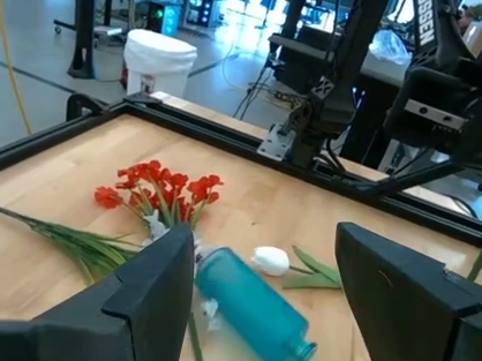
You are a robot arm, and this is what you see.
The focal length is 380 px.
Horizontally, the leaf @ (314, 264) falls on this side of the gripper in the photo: right
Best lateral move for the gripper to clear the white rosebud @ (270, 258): left.
